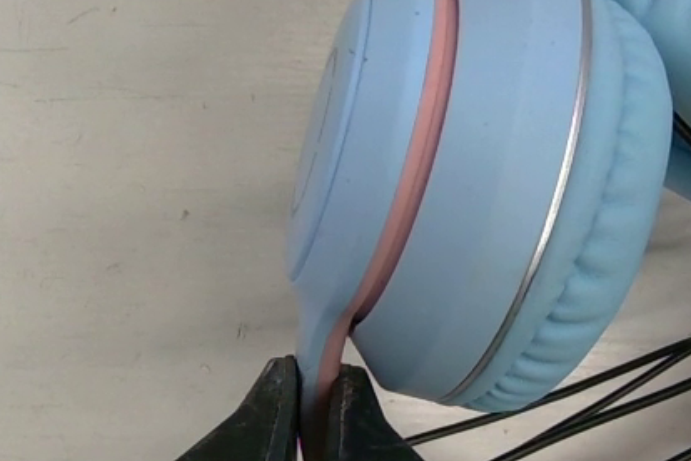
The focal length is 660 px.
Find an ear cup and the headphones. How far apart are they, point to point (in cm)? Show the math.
Ear cup: pixel (595, 253), depth ≈ 10.3 cm
Headphones: pixel (489, 157), depth ≈ 9.6 cm
Offset across the image ≈ 2.2 cm
Depth offset = 10.3 - 9.6 = 0.7 cm
Straight-line distance = √(offset across the image² + depth offset²) = √(2.2² + 0.7²) = 2.3 cm
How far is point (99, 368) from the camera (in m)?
0.238
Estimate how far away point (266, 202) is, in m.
0.227
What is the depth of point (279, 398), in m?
0.118
